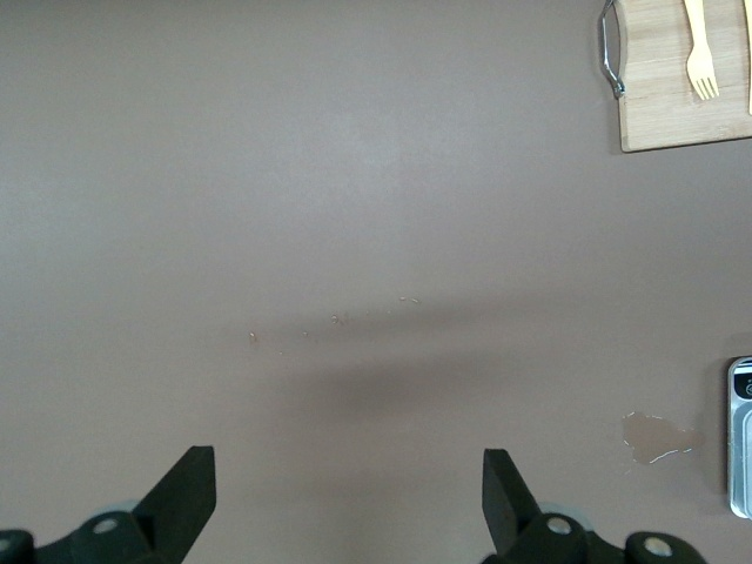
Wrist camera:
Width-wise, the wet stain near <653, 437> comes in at 5.6 centimetres.
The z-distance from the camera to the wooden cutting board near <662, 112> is 50.2 centimetres.
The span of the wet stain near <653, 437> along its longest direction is 8.8 centimetres.
